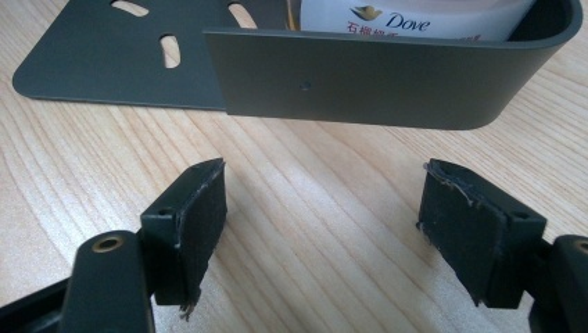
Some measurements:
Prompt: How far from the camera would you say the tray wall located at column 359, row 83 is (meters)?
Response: 0.106m

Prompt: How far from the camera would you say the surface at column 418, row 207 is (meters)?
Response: 0.108m

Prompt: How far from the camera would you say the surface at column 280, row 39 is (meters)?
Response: 0.092m

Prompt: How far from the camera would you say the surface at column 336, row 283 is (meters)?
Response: 0.095m

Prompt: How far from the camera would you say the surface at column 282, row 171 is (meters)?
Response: 0.114m

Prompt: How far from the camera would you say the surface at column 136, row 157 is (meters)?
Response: 0.117m

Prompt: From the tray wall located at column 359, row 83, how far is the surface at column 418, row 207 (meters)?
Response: 0.049m

